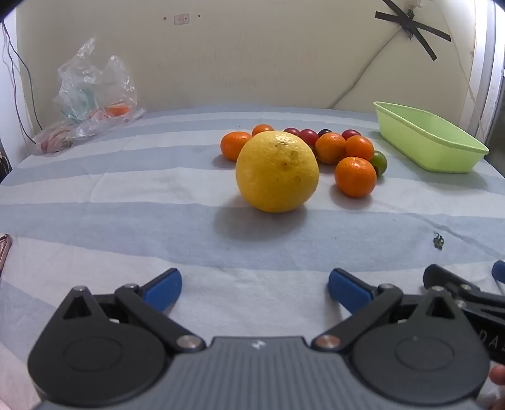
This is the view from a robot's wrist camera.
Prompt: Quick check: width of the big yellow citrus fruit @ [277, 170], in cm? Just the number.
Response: 6.2

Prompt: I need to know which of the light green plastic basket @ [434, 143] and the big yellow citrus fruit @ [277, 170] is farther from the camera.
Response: light green plastic basket

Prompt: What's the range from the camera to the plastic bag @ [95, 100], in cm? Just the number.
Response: 38.0

